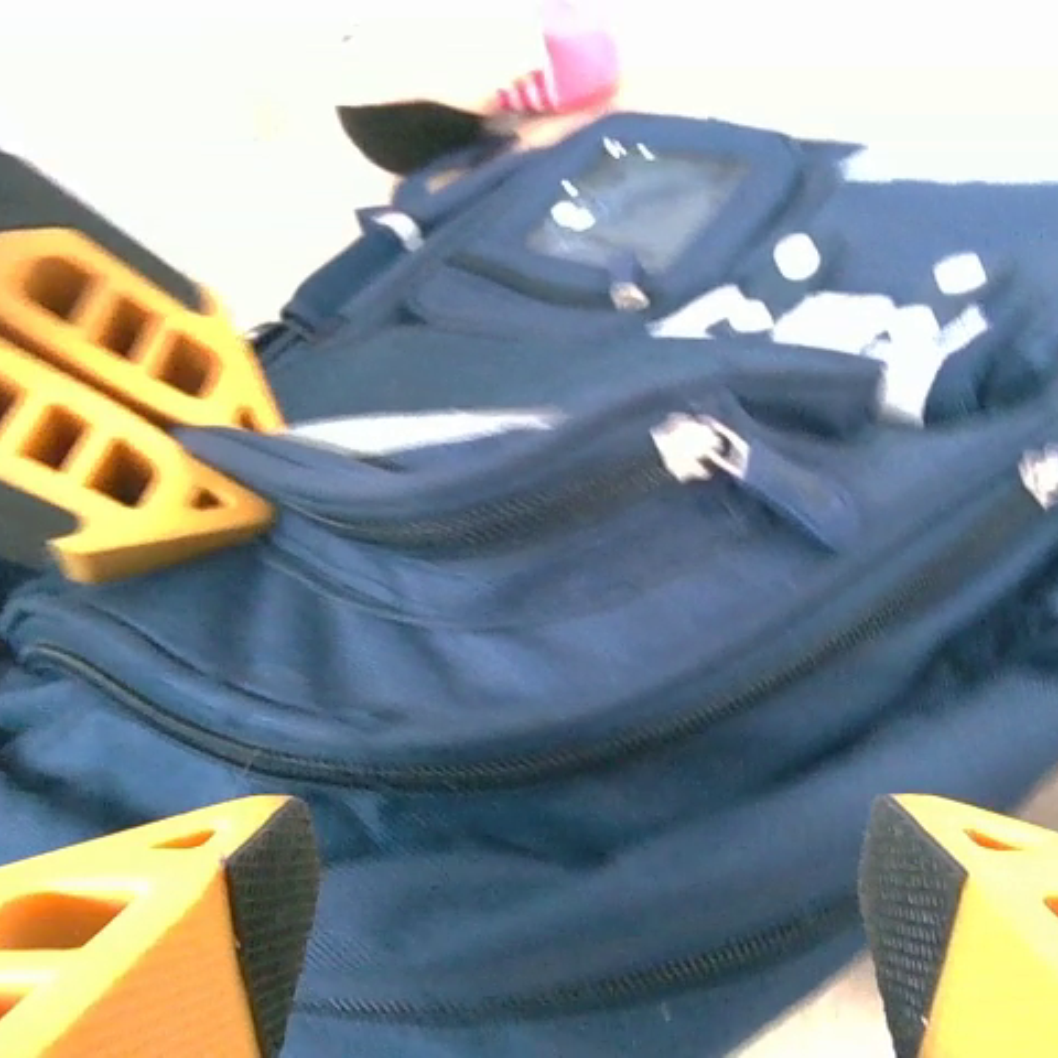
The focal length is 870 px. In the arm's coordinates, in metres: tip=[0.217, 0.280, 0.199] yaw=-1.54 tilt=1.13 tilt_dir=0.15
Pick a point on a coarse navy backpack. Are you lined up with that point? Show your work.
Coarse navy backpack: at (737, 483)
Spot straight below the gripper: (697, 958)
Gap right in the picture ≈ 0.018 m
Gap up in the picture ≈ 0.070 m
Picture right, in the arm's axes = (cos(yaw), sin(yaw)) = (cos(-1.54), sin(-1.54)) = (0.031, -1.000)
Picture up, in the arm's axes = (-sin(yaw), cos(yaw)) = (1.000, 0.031)
Move = gap right * picture right + gap up * picture up = 0.018 * (0.031, -1.000) + 0.070 * (1.000, 0.031) = (0.071, -0.016) m
New position = tip + move = (0.217, 0.280) + (0.071, -0.016) = (0.288, 0.264) m
Distance to move = sqrt(0.071^2 + (-0.016)^2) = 0.073 m
Lined up (within 0.02 m)? 0.073 >= 0.02, so no
